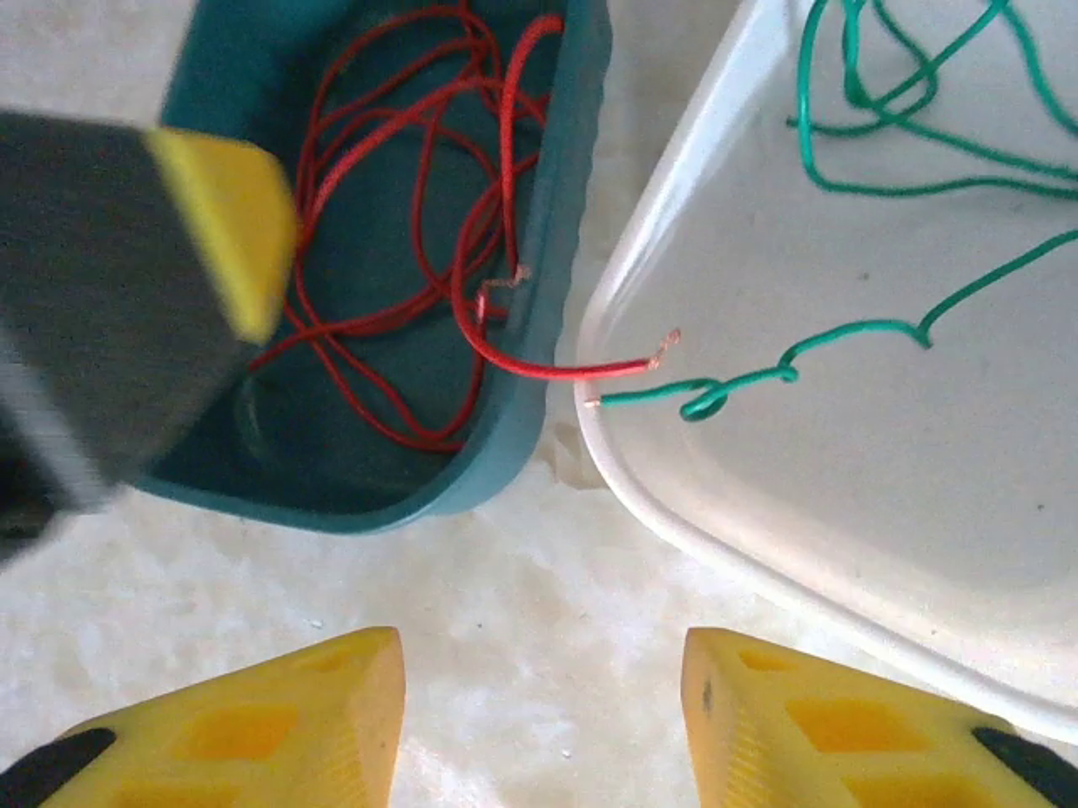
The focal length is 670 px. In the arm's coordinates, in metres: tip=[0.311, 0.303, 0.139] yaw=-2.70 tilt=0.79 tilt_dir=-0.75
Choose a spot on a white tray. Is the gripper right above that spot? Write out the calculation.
White tray: at (893, 492)
Going straight down, the gripper lands at: (682, 622)
Error right in the image ~ 0.065 m
Error up in the image ~ 0.038 m
Image right, in the arm's axes = (cos(yaw), sin(yaw)) = (cos(-2.70), sin(-2.70)) = (-0.904, -0.427)
Image up, in the arm's axes = (-sin(yaw), cos(yaw)) = (0.427, -0.904)
Move = error right * image right + error up * image up = 0.065 * (-0.904, -0.427) + 0.038 * (0.427, -0.904) = (-0.043, -0.062) m
Goal = tip + move = (0.311, 0.303) + (-0.043, -0.062) = (0.268, 0.241) m
Distance to move = sqrt((-0.043)**2 + (-0.062)**2) = 0.075 m
Lined up (within 0.02 m)? 0.075 >= 0.02, so no
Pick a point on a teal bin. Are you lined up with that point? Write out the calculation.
Teal bin: at (278, 453)
Going straight down, the gripper lands at: (682, 622)
Error right in the image ~ -0.158 m
Error up in the image ~ 0.065 m
Image right, in the arm's axes = (cos(yaw), sin(yaw)) = (cos(-2.70), sin(-2.70)) = (-0.904, -0.427)
Image up, in the arm's axes = (-sin(yaw), cos(yaw)) = (0.427, -0.904)
Move = error right * image right + error up * image up = -0.158 * (-0.904, -0.427) + 0.065 * (0.427, -0.904) = (0.171, 0.009) m
Goal = tip + move = (0.311, 0.303) + (0.171, 0.009) = (0.482, 0.312) m
Distance to move = sqrt(0.171**2 + 0.009**2) = 0.171 m
Lined up (within 0.02 m)? 0.171 >= 0.02, so no
